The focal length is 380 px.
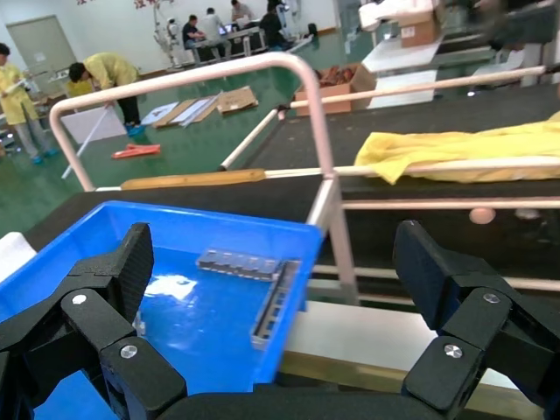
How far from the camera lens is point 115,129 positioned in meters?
5.632

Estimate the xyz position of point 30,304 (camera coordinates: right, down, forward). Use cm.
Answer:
(-32.1, 12.1, 46.1)

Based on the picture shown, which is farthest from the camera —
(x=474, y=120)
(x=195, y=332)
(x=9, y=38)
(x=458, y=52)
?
(x=9, y=38)

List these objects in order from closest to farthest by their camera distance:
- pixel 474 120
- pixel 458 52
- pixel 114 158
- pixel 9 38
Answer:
pixel 474 120 → pixel 458 52 → pixel 114 158 → pixel 9 38

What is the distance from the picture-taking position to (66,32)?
21.285 ft

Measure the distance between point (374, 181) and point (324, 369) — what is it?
63.6 cm

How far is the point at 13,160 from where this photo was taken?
5137mm

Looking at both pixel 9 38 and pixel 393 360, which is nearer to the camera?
pixel 393 360

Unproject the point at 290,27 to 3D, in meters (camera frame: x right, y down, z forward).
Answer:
(0.179, -3.230, 6.789)

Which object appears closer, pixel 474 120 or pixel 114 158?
pixel 474 120

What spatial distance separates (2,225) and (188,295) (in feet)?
13.815

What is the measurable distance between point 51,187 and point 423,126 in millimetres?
4342

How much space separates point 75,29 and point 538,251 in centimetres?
759.6

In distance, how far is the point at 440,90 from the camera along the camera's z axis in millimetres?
1708

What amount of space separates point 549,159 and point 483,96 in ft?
2.115

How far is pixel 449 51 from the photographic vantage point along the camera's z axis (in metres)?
3.552

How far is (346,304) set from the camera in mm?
924

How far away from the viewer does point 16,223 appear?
145.45 inches

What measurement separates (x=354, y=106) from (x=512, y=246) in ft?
2.793

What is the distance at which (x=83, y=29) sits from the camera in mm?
6493

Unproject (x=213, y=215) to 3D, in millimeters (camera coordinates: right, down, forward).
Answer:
(-93, 8, 525)

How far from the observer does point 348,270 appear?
87.8 cm

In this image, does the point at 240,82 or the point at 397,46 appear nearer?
the point at 397,46
